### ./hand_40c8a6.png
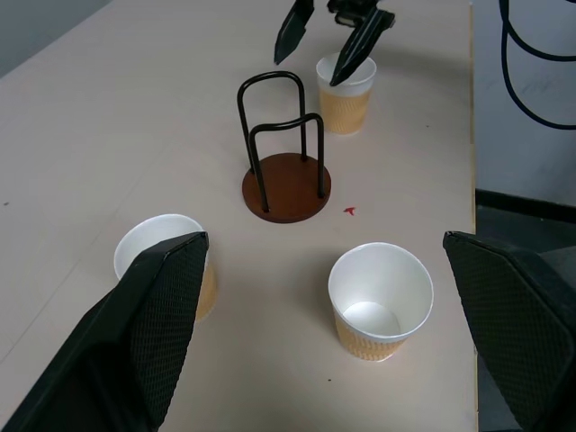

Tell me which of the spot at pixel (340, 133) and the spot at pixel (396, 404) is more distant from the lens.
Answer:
The spot at pixel (340, 133).
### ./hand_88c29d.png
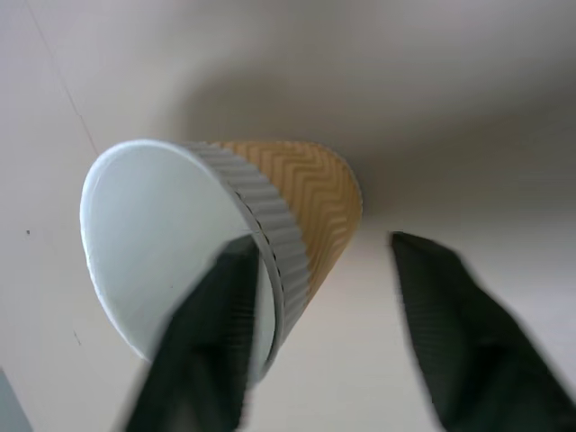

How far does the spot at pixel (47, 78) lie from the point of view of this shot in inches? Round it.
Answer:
11 inches.
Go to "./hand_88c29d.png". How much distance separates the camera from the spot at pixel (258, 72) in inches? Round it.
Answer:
7 inches.
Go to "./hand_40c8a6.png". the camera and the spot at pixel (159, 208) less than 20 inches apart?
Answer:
Yes.
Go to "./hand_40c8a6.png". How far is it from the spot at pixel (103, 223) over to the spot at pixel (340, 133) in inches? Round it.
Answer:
12 inches.
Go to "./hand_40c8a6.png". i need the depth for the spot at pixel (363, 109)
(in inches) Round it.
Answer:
17 inches.
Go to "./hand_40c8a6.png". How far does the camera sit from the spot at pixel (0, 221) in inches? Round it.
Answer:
17 inches.
